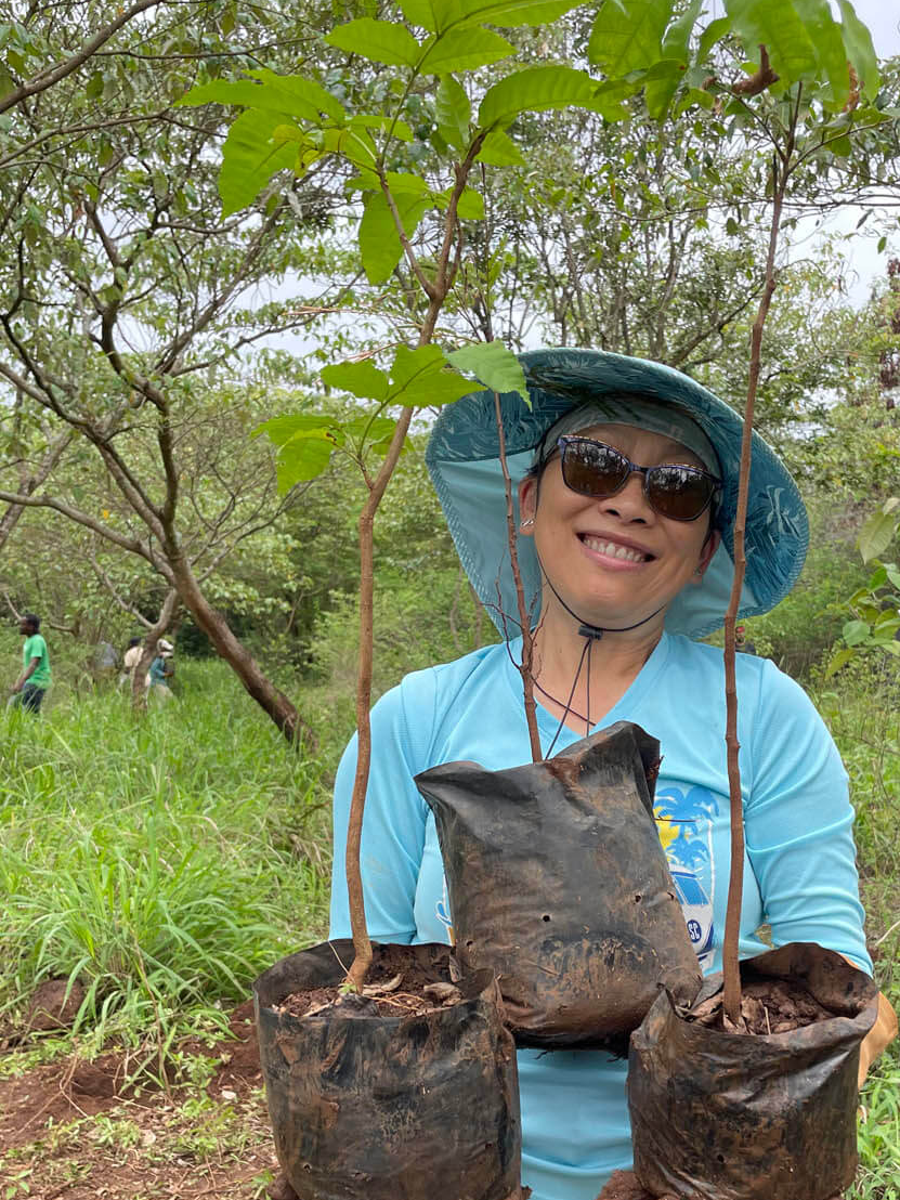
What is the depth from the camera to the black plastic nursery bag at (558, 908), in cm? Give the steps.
Edges: (556, 755), (620, 1053)
Physical size across the line of sight ≈ 28.8 cm
Size in the image = √((620 - 556)² + (1053 - 755)²) = 305 px
Focal length ≈ 1150 px
Distance from the camera = focal length · physical size / size in the image = 1150 · 28.8 / 305 = 108.6 cm
